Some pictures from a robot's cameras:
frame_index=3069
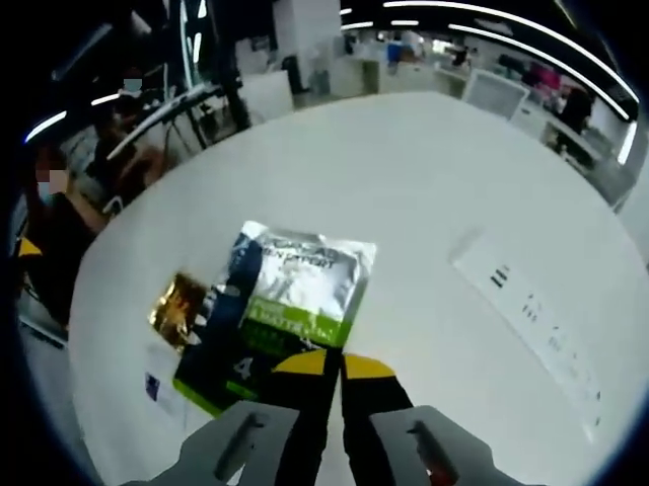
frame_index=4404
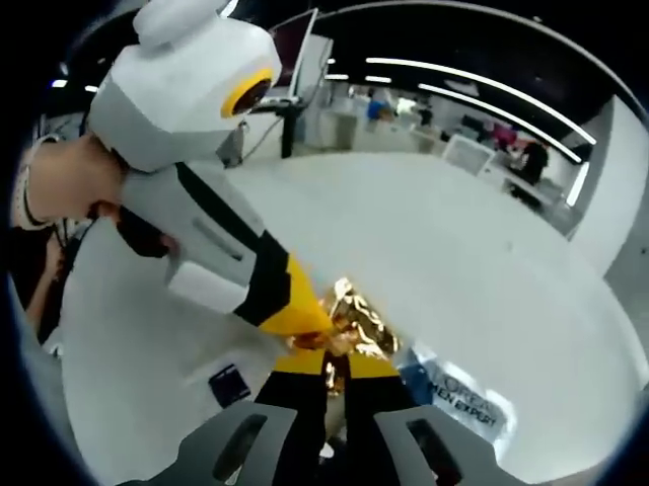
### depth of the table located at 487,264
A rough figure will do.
234 millimetres or so.

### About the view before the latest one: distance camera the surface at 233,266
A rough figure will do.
The camera is 170 millimetres from the surface at 233,266.

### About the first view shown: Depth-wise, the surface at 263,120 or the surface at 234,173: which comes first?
The surface at 234,173, I think.

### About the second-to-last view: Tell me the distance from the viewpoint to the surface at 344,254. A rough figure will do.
Close to 170 millimetres.

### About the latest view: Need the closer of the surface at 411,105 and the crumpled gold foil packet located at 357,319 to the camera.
The crumpled gold foil packet located at 357,319, it seems.

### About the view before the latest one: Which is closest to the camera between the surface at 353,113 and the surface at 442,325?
Closer: the surface at 442,325

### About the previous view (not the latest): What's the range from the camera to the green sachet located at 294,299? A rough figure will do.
The camera is 150 millimetres from the green sachet located at 294,299.

